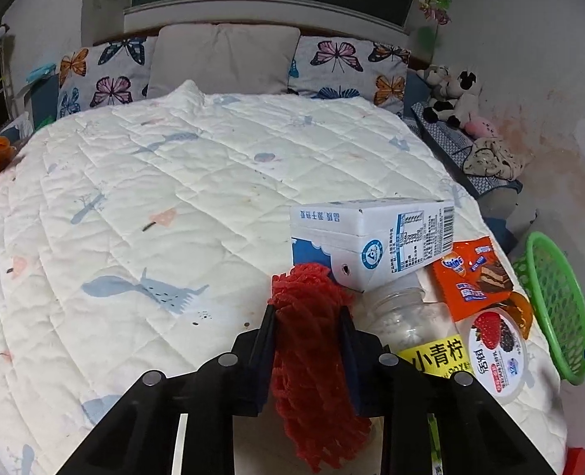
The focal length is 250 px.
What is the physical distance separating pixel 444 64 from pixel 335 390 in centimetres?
174.6

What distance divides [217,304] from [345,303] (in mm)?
85

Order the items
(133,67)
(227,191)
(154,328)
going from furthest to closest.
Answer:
1. (133,67)
2. (227,191)
3. (154,328)

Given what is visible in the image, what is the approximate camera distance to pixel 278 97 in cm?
40.8

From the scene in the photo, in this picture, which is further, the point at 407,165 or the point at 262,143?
the point at 407,165

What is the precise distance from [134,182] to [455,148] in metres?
1.178

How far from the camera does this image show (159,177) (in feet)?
0.740

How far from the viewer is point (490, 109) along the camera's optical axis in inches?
33.54

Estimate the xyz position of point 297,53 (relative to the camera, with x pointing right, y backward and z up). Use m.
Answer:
(0.011, -0.827, 0.743)

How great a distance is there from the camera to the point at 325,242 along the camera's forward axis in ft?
0.410

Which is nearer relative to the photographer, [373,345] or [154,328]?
[373,345]

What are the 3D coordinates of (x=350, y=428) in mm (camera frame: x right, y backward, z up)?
(25, -86, -84)

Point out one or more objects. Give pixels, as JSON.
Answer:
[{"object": "mesh sleeve", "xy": [310, 339]}]

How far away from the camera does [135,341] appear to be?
0.420 ft

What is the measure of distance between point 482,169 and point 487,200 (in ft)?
0.415

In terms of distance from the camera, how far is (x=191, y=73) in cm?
77.4

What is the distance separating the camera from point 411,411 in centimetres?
4.9

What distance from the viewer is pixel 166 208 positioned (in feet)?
0.660
